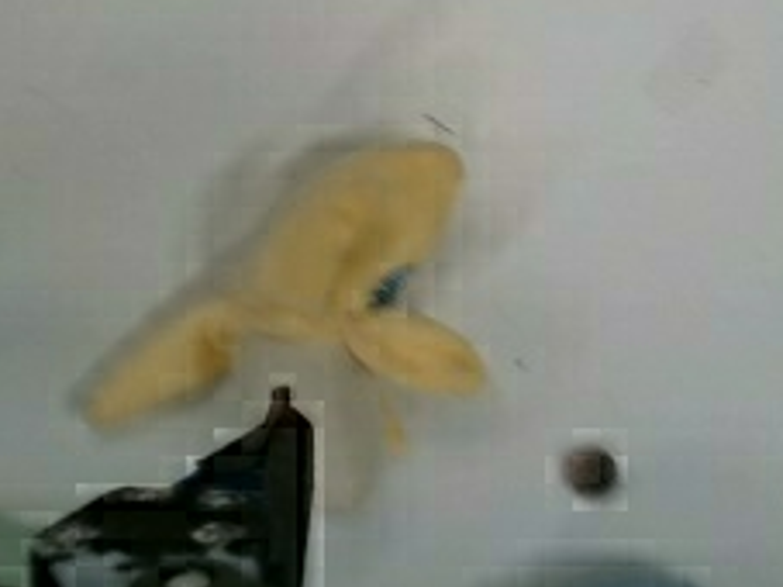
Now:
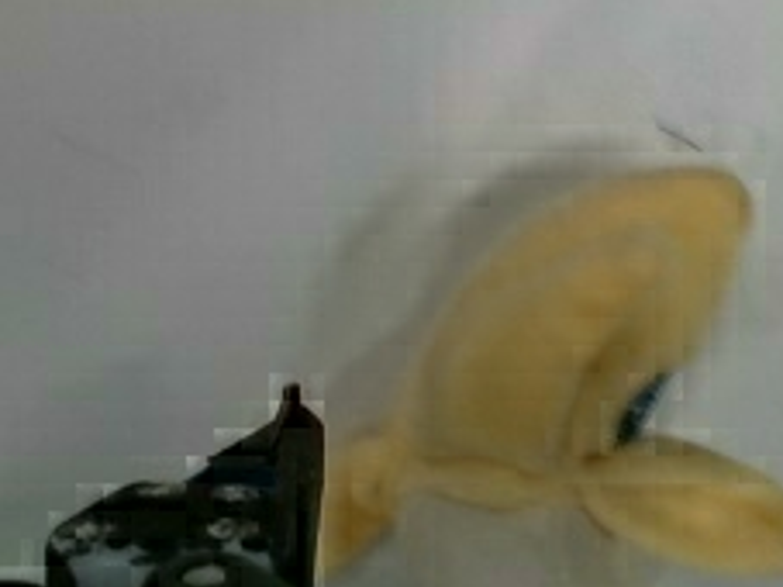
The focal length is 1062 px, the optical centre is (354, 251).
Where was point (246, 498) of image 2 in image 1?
on the gripper
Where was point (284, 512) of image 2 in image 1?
on the gripper
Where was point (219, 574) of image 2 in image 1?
on the gripper
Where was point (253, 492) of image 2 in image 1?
on the gripper
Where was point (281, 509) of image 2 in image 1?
on the gripper
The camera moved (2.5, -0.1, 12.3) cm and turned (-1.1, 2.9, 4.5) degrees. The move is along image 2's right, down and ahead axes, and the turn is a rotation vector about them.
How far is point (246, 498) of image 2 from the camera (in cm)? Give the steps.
In image 1: it moves with the camera, so can't triangulate
Depth by eye ~ 12.5 cm
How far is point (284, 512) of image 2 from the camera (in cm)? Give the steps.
In image 1: it moves with the camera, so can't triangulate
Depth by eye ~ 12.1 cm
